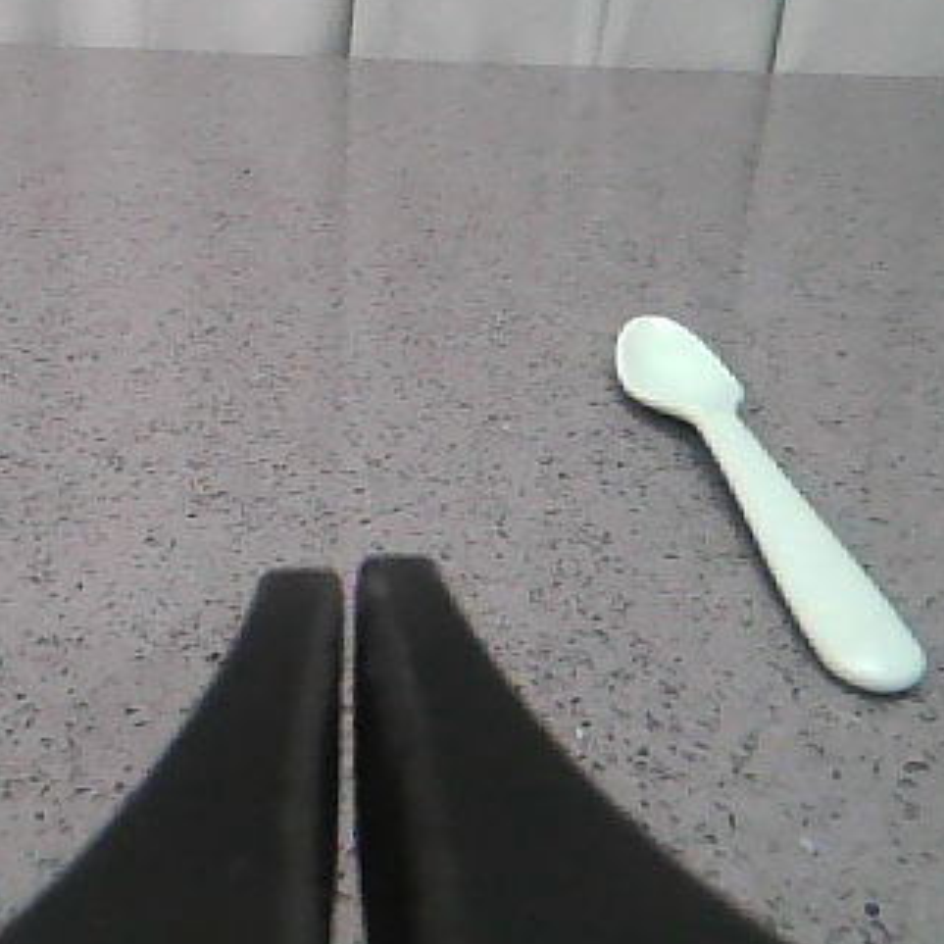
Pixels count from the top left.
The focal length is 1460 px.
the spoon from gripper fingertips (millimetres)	302
